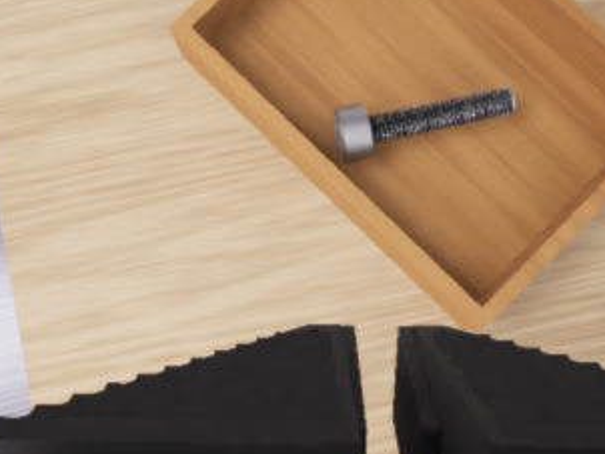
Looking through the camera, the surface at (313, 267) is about two hundred thirty-two millimetres away.
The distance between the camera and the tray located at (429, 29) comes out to two hundred forty-two millimetres.
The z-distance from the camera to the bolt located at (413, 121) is two hundred twenty-four millimetres.
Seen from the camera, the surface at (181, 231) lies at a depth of two hundred thirty-five millimetres.
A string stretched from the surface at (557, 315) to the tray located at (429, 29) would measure one hundred ten millimetres.
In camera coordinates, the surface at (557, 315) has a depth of two hundred thirty millimetres.
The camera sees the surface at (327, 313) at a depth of two hundred thirty millimetres.
